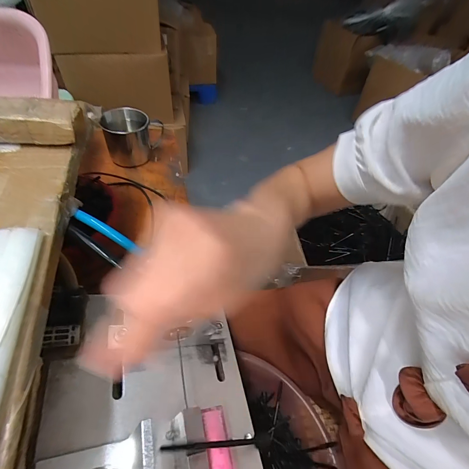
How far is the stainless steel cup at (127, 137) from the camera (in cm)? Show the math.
Edge pixels: (100, 126), (163, 126)
Physical size ≈ 10.5 cm
Apparent size = 163 − 100 = 63 px
Focal length ≈ 270 px
Distance from the camera = focal length × physical size ÷ apparent size = 270 × 10.5 ÷ 63 = 45.0 cm
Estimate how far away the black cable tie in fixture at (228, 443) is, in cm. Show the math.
Edge pixels: (161, 451), (272, 439)
Physical size ≈ 7.9 cm
Apparent size = √((272 − 161)² + (451 − 439)²) = 112 px
Distance from the camera = focal length × physical size ÷ apparent size = 270 × 7.9 ÷ 112 = 19.0 cm
